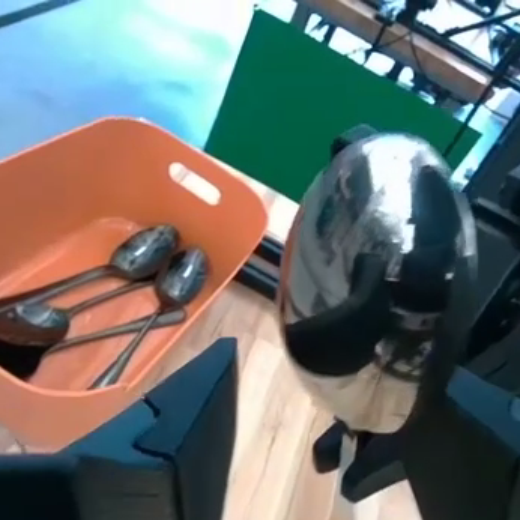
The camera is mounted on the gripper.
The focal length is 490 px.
> If the orange bin located at [29, 223] were picked up and set down at the dark spoon located at [179, 283], which way would it have moved across the image: left or right?
A: left
B: right
B
> Say the robot moves its gripper 27 cm forward in the direction it's pointing. Would the fingertips end up past where they'd be level with the dark spoon located at [179, 283]?
A: No
B: Yes
A
> fingertips past the orange bin located at [29, 223] after moving the gripper 70 cm forward?
A: No
B: Yes
B
